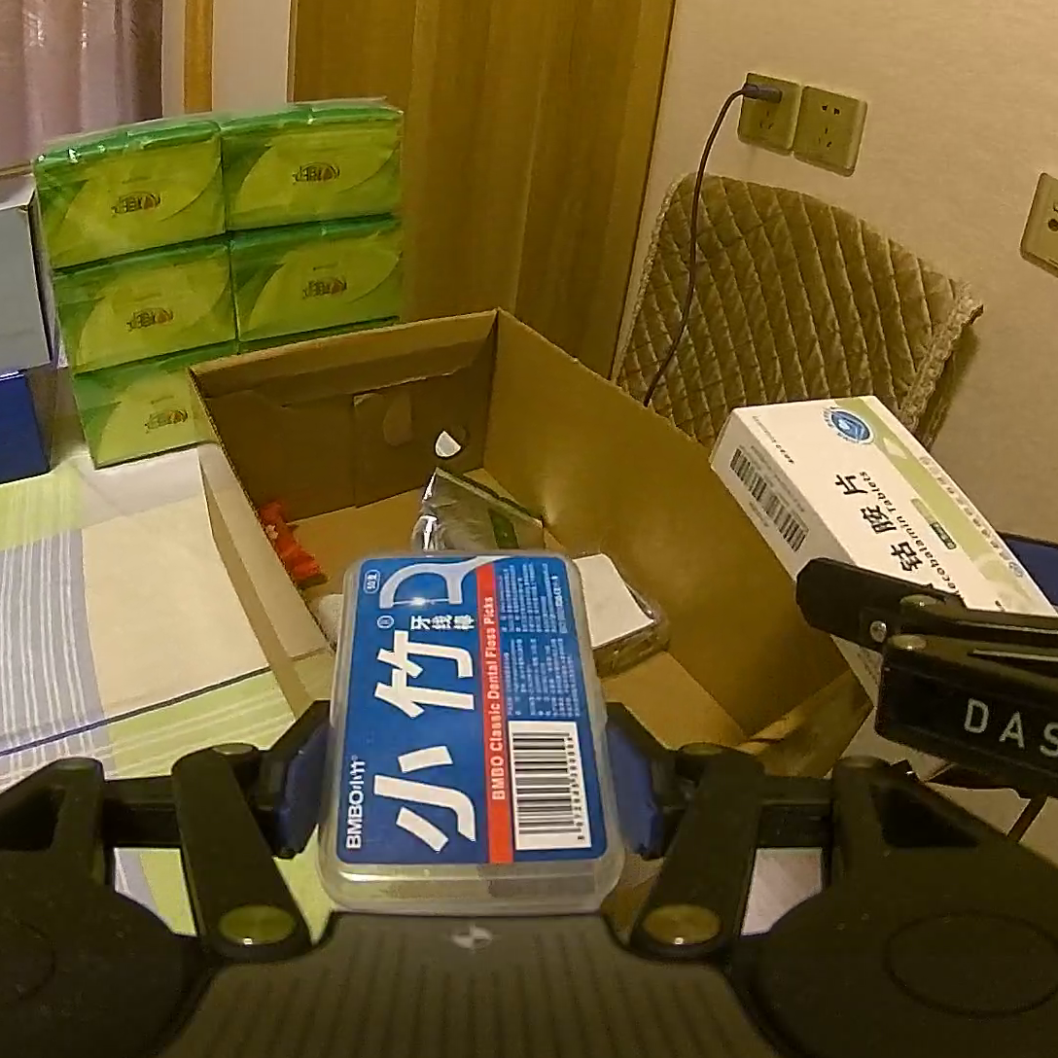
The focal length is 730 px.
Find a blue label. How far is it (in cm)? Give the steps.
Location: (468, 752)
Edge pixels: (346, 712), (587, 707)
Size in pixels = sqrt((587 - 346)^2 + (712 - 707)^2) = 241 px
Real size: about 4.5 cm
Depth = focal length * real size / size in pixels = 730 * 4.5 / 241 = 13.6 cm
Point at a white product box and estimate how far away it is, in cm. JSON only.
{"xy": [835, 479], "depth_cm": 19.1}
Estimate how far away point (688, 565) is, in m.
0.379
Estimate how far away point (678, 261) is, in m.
0.811
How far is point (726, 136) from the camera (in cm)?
75.6
